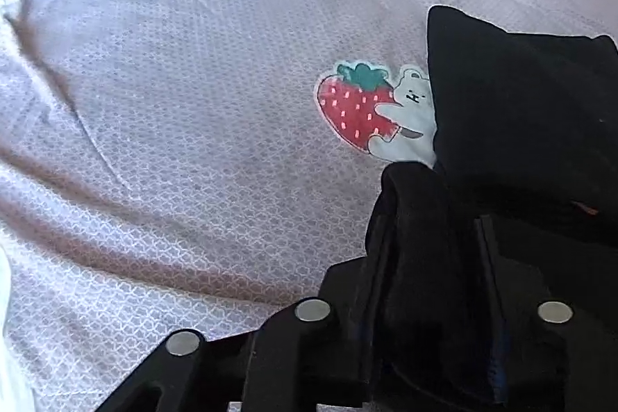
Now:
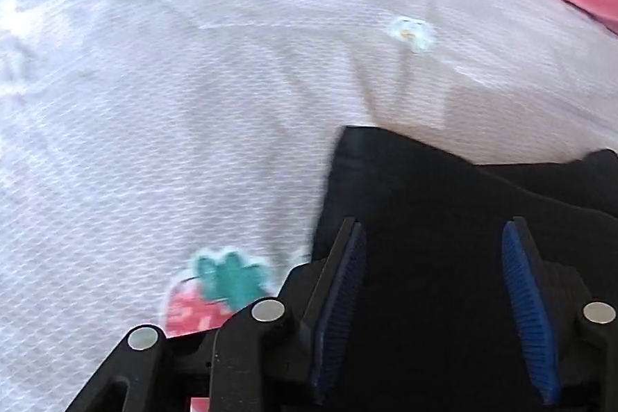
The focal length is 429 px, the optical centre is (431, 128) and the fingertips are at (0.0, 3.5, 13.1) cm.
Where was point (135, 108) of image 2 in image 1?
out of view
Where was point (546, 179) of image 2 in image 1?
[561, 44]
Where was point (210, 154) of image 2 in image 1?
[339, 16]
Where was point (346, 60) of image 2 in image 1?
out of view
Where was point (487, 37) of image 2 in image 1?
out of view
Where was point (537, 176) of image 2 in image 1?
[555, 42]
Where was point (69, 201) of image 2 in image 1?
[233, 38]
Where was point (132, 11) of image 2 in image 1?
out of view
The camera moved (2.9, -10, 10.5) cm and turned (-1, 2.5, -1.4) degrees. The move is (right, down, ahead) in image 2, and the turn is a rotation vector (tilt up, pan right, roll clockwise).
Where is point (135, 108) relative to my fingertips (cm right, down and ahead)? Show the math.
In image 1: out of view, so can't triangulate
Depth: about 18.5 cm
Right of the camera: about -15.5 cm
Down from the camera: about -1.0 cm
From the fingertips = (right, down, depth) - fingertips = (-15.5, -1.0, 18.5) - (0.0, 3.5, 13.1) = (-15.5, -4.5, 5.4) cm
Between the fingers? no
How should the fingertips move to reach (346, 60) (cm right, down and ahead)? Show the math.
In image 1: out of view, so can't triangulate
Depth: about 25.9 cm
Right of the camera = (x - centre x) * depth / focal length = (346 - 431) * 25.9 / 429 = -5.1 cm
Down from the camera = (y - centre y) * depth / focal length = (60 - 128) * 25.9 / 429 = -4.1 cm
From the fingertips = (right, down, depth) - fingertips = (-5.1, -4.1, 25.9) - (0.0, 3.5, 13.1) = (-5.1, -7.6, 12.8) cm
Between the fingers? no
